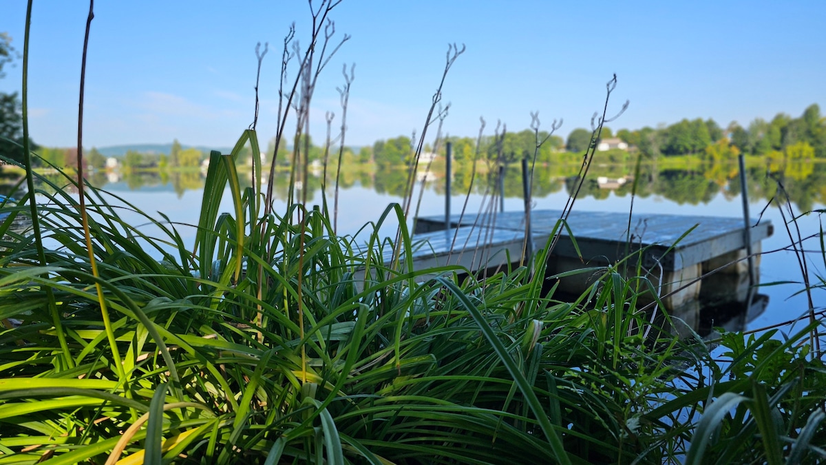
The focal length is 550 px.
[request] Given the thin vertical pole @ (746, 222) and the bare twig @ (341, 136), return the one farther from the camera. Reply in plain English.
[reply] The thin vertical pole is the farther one.
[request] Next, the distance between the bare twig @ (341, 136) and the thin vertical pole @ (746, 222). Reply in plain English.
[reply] Around 4.22 metres.
